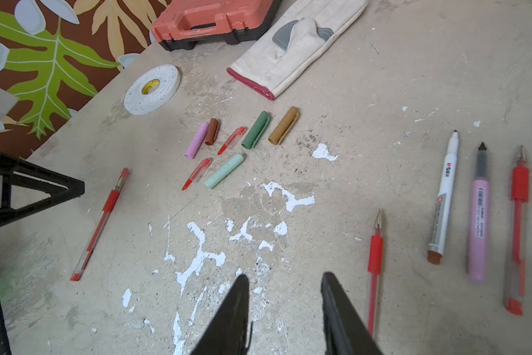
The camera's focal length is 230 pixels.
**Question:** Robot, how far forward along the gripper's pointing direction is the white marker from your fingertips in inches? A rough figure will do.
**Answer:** 4 inches in the pointing direction.

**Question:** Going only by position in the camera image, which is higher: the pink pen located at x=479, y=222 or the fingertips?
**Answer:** In the camera image, the pink pen located at x=479, y=222 appears higher than the fingertips.

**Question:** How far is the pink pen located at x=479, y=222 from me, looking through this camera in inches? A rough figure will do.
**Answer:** Maybe 7 inches.

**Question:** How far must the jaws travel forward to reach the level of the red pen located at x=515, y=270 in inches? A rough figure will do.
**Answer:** Still 2 inches.

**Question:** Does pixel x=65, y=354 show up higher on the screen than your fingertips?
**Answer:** No.

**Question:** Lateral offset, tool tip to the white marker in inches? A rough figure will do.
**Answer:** 6 inches to the right or so.

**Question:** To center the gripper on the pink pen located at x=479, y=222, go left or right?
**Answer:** Hmm, right.

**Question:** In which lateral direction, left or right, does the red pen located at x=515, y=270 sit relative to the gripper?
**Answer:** Right, no doubt.

